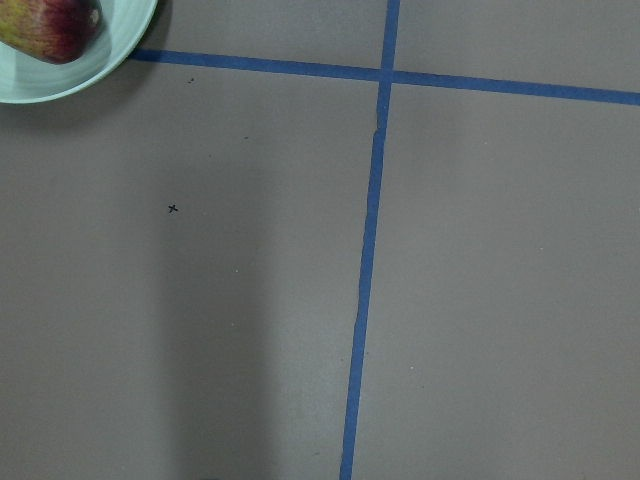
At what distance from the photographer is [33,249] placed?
0.390m

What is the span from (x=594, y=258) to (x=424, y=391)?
0.593ft

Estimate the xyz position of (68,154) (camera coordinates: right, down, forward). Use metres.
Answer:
(-0.211, -0.070, 0.386)

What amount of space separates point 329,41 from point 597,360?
0.349m

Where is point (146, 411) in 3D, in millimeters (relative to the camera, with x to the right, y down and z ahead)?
(-150, 149, 397)

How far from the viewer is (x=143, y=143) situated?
38.5 cm

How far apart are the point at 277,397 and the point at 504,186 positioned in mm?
261

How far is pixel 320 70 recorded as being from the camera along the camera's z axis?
38.0cm

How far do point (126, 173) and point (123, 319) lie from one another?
0.405 feet

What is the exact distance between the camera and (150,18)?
0.353m

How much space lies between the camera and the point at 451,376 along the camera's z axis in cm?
39.2

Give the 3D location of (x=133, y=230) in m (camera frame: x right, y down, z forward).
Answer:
(-0.158, -0.007, 0.389)

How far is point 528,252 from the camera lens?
386 millimetres

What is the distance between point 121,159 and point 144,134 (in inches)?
1.12

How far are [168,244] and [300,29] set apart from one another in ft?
0.685

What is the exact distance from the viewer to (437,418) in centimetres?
39.4

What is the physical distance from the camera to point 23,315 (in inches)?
15.49

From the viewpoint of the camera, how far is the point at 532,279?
0.387m
